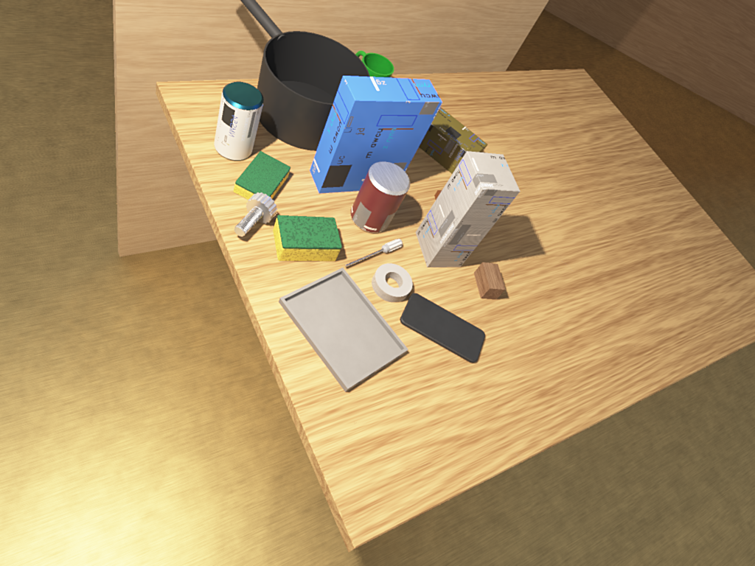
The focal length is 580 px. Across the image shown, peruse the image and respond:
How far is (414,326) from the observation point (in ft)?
3.07

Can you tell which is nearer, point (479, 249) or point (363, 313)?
point (363, 313)

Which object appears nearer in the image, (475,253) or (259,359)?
(475,253)

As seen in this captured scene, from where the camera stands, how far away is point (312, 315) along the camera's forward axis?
2.911 ft

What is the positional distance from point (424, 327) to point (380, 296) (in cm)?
8.9

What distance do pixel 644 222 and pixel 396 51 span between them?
807 mm

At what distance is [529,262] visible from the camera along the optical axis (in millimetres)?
1126

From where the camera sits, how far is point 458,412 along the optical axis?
2.900 ft

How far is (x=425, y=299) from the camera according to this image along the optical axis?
97.4 centimetres

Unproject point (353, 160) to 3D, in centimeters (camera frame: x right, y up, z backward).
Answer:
(-4.1, 21.1, -99.1)

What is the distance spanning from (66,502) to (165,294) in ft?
2.12

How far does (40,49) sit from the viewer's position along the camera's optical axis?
2.19 metres

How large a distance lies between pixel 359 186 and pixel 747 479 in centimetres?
207.0

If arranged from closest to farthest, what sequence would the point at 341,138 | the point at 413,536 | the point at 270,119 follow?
the point at 341,138 → the point at 270,119 → the point at 413,536

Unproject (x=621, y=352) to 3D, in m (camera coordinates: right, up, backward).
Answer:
(0.455, -0.130, -1.076)

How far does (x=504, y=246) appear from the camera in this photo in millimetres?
1127

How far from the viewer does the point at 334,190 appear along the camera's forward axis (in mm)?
1044
